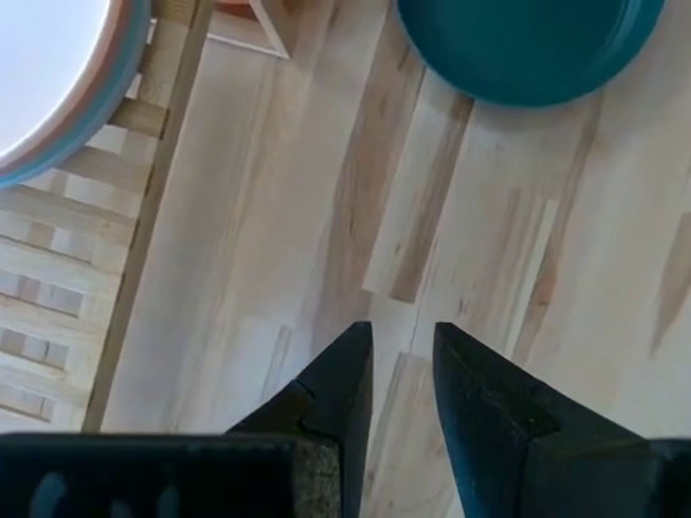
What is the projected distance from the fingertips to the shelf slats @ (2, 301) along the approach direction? About 10.8 cm.
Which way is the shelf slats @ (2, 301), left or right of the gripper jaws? Left.
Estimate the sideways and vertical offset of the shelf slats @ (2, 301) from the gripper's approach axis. 18.8 cm left, 3.9 cm down.
